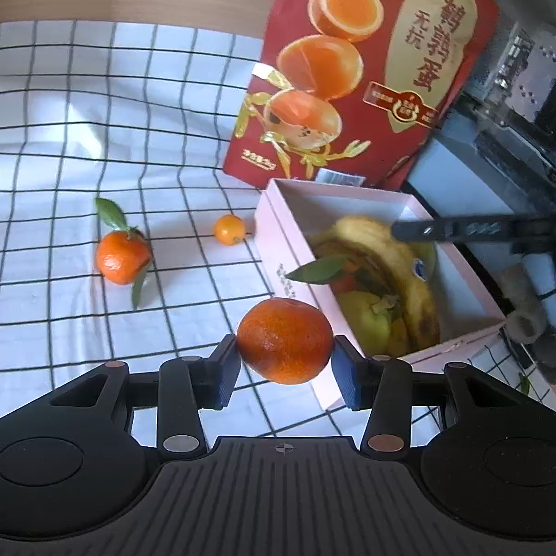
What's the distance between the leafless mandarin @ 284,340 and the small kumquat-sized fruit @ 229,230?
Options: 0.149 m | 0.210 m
0.210 m

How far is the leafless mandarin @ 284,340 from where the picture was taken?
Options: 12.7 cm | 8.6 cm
12.7 cm

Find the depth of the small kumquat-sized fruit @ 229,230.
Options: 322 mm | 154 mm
322 mm

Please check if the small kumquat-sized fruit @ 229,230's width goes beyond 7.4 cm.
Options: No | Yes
No

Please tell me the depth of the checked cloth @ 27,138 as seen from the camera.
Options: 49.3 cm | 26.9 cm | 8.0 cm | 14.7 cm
26.9 cm

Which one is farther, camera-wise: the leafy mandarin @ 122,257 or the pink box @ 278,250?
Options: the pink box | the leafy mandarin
the pink box

